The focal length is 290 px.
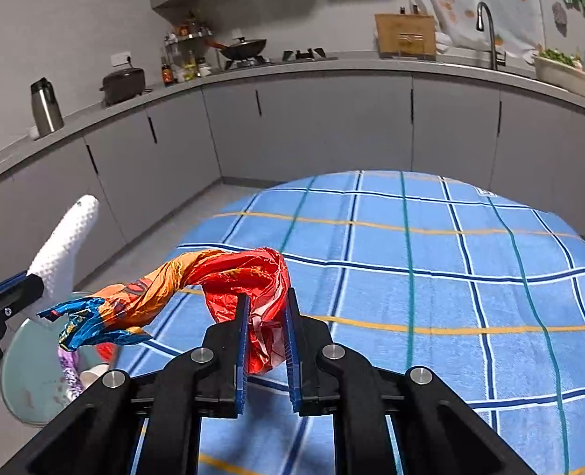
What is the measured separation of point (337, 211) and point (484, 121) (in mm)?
1117

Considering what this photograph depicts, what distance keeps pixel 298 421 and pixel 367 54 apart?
1.876 meters

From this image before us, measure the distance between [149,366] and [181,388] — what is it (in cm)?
20.3

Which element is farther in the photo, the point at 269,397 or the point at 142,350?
the point at 142,350

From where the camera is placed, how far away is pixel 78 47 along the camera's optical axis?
1.155 metres

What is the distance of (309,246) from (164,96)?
4.792 feet

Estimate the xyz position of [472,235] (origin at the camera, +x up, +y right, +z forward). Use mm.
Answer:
(0, 244, 334)

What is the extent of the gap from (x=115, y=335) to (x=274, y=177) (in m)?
1.699

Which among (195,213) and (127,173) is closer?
(127,173)

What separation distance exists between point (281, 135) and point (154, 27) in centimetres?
144.2

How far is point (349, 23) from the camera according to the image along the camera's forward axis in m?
1.446

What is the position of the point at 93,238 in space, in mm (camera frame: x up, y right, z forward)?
(-14, -967, 1167)

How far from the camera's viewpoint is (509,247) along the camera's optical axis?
298mm

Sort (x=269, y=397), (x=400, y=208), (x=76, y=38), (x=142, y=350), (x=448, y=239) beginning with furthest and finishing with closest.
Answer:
1. (x=76, y=38)
2. (x=400, y=208)
3. (x=448, y=239)
4. (x=142, y=350)
5. (x=269, y=397)

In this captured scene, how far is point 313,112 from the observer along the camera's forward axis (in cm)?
138.5

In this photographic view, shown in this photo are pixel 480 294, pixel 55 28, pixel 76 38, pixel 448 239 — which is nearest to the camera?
pixel 480 294

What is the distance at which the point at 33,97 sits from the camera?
73.6 cm

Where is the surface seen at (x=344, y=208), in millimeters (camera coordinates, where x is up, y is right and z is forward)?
(42, 76, 419)

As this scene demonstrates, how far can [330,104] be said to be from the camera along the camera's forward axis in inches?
52.15

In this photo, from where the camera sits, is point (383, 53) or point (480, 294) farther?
point (383, 53)

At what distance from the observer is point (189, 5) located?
1.715 m

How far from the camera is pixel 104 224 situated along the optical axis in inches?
47.83

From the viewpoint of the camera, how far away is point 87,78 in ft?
4.293
